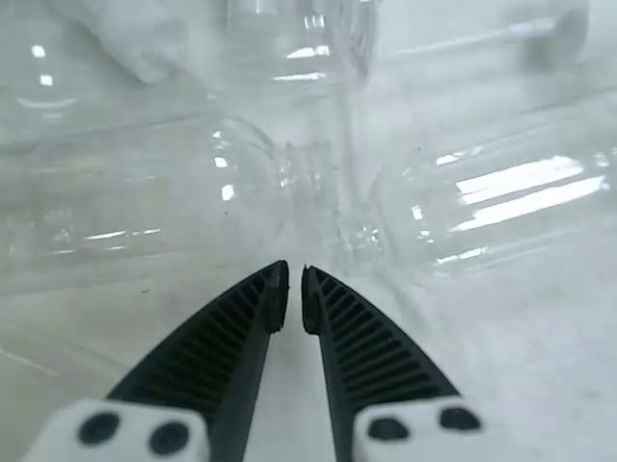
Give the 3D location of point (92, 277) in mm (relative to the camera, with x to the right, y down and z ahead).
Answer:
(-73, 15, 142)

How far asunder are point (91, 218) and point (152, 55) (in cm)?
5.7

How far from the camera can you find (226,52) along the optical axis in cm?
14.4

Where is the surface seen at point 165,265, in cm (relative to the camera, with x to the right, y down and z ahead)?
(-4.9, 1.1, 14.2)

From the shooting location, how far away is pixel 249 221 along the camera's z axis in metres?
0.141

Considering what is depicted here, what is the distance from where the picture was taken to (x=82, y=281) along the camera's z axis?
0.466ft

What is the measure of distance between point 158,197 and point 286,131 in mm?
47

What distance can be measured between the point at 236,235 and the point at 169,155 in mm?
34

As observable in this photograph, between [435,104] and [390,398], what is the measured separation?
0.316 feet

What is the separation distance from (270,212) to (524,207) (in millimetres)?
83

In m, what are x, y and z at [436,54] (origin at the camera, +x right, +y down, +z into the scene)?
(0.039, -0.057, 0.141)

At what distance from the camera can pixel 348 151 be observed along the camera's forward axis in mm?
142

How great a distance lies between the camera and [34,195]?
5.58 inches

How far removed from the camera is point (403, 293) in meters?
0.143

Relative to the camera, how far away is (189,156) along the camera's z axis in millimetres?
142

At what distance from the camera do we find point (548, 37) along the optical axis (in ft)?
0.465

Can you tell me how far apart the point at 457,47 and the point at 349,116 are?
4.1cm

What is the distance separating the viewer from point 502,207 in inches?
5.57
